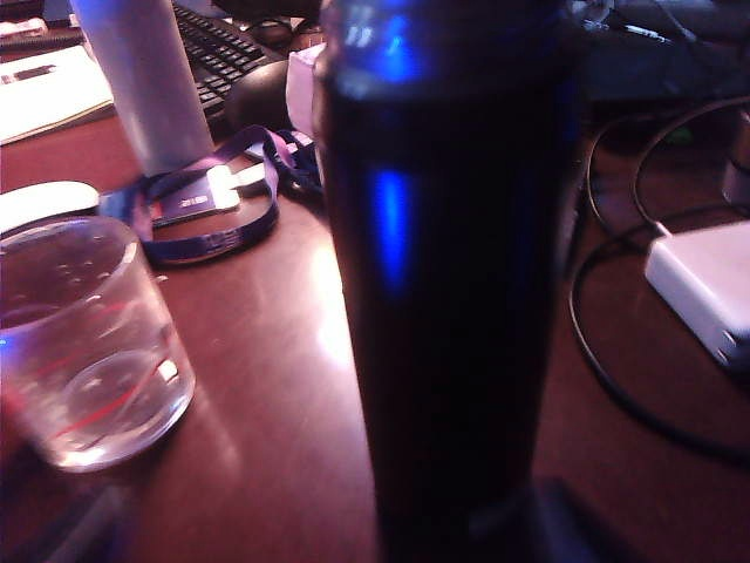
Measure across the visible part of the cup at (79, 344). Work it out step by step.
Physical size ≈ 11.6 cm
Edges: (31, 229), (127, 457)
Apparent size = √((127 − 31)² + (457 − 229)²) = 247 px
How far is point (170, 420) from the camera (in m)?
0.261
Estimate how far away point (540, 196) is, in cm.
11.5
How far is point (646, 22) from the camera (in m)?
0.628
